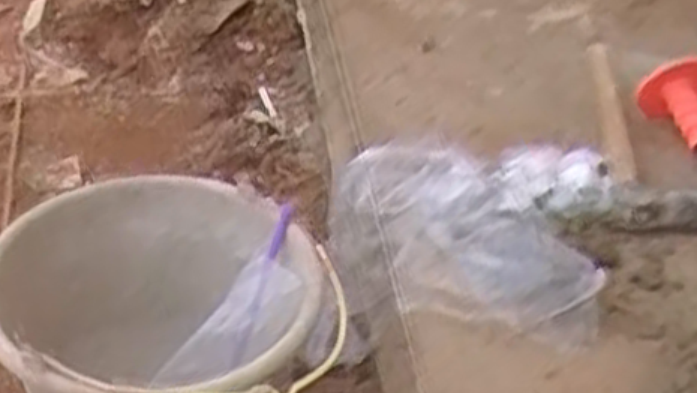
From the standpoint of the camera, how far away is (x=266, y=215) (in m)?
1.017

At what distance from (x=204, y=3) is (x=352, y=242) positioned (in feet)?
2.410

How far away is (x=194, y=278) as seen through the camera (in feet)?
3.566

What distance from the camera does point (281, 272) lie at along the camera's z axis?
997mm

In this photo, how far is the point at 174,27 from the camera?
1699 mm

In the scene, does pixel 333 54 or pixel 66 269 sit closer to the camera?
pixel 66 269

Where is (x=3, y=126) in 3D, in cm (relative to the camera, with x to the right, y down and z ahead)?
(-44.6, -9.1, 146.9)

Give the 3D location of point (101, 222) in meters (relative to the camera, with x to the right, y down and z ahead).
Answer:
(-0.229, 0.024, 1.054)

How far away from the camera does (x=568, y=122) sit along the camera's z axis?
49.52 inches

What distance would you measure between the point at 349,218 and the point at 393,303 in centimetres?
15.3

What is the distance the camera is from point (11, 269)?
1.031m

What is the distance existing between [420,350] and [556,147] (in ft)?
1.065

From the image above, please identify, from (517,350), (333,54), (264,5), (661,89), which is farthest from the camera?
(264,5)

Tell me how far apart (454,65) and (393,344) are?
1.498ft

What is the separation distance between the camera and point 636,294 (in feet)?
3.396

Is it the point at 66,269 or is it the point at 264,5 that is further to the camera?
the point at 264,5

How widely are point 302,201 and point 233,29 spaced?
1.328 feet

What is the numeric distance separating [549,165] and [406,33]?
29.8 cm

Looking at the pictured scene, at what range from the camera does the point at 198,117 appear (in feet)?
5.008

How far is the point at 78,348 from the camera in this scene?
3.545 ft

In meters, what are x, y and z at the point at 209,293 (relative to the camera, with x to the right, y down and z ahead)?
(-0.133, 0.092, 1.092)

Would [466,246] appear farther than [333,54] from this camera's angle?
No

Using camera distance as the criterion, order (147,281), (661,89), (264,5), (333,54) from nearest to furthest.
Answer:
(147,281) → (661,89) → (333,54) → (264,5)
